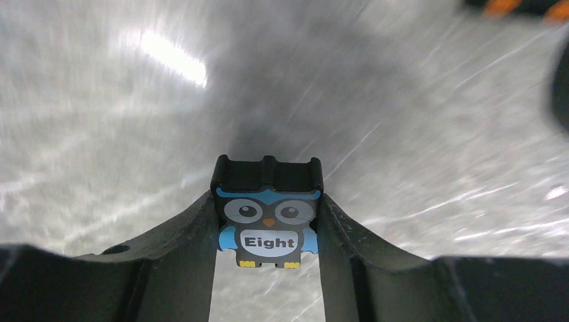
Is distance camera to point column 95, row 64 smaller than 70 mm? (Y/N) Answer: N.
If I drew a straight line from point column 54, row 250 to point column 335, row 226, how long would it be? Answer: My estimate is 210 mm.
For point column 335, row 226 and point column 277, row 169, which is farther from the camera? Answer: Point column 277, row 169 is deeper.
